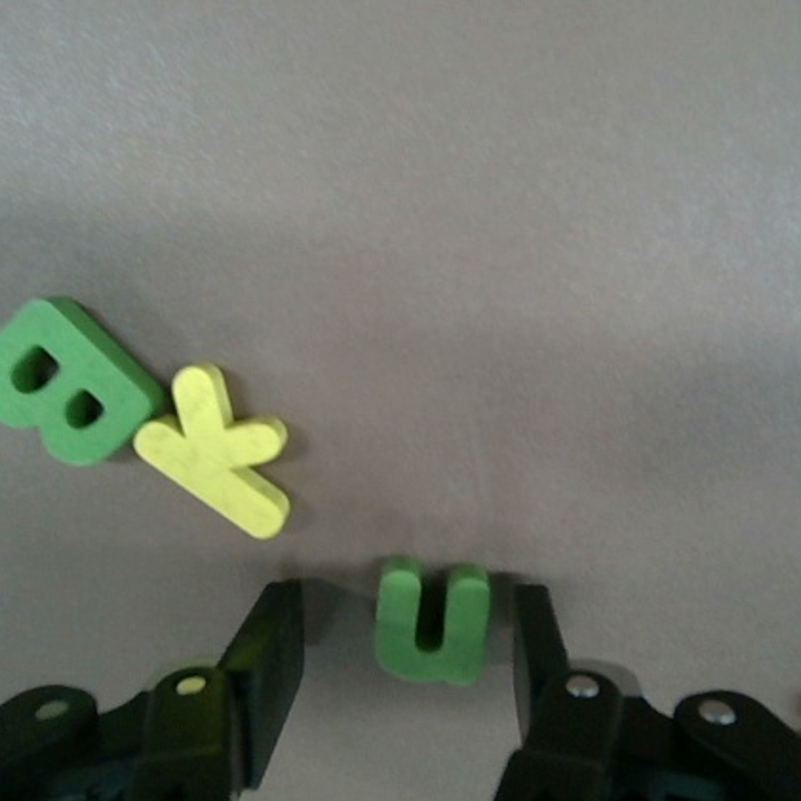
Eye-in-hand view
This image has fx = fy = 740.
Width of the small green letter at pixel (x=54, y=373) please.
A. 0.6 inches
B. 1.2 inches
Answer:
B. 1.2 inches
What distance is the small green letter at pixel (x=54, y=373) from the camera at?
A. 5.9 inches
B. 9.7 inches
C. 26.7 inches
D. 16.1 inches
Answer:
A. 5.9 inches
